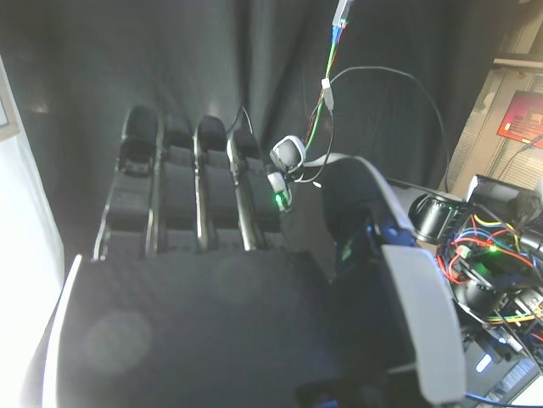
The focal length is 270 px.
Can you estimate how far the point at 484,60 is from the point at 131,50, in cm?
124.2 cm
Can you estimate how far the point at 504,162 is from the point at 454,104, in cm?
31.3 cm
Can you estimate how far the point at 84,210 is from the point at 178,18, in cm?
57.3 cm
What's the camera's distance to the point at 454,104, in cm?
105.2 cm
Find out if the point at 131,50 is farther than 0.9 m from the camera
no
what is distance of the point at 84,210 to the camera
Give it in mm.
762 mm
